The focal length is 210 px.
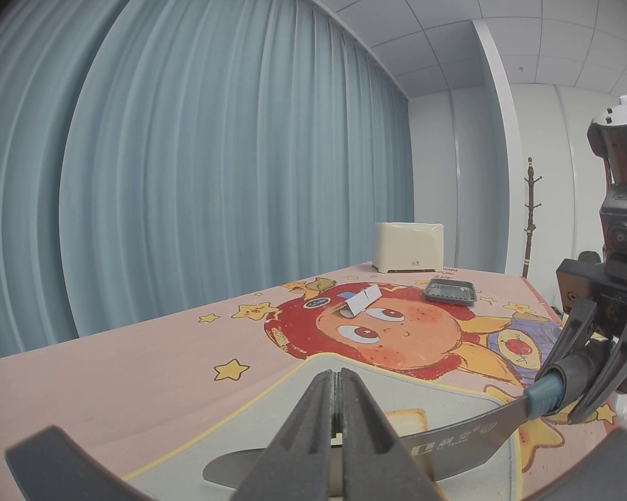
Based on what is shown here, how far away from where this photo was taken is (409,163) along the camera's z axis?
258.6 centimetres

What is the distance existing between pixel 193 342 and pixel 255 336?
0.280 feet

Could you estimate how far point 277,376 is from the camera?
17.7 cm

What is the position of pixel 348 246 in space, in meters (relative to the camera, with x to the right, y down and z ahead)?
(0.277, -0.029, 1.617)

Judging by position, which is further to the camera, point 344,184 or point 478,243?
point 478,243

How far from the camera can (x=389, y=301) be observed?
0.371 m

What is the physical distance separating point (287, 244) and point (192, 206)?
0.531m

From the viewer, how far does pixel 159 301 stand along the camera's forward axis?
713 millimetres

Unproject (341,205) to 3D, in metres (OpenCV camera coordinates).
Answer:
(0.209, -0.336, 1.526)

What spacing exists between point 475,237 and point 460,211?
39.3cm

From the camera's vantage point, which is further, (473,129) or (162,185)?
(473,129)

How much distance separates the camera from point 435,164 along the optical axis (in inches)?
97.90

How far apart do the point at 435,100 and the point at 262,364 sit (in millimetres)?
3619

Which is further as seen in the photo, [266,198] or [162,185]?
[266,198]

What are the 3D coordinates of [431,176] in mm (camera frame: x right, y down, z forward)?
(1622, -1076, 2553)

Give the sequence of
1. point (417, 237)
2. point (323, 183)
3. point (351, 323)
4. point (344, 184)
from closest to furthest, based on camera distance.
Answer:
point (351, 323), point (417, 237), point (323, 183), point (344, 184)

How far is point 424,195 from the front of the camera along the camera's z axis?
2651mm

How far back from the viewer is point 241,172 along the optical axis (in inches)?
37.13

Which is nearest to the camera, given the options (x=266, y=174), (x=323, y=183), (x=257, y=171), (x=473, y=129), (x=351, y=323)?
(x=351, y=323)

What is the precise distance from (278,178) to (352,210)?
28.11 inches

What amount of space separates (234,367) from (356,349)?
13.8 cm

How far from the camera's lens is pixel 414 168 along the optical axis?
269.5 cm

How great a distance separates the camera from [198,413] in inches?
4.90
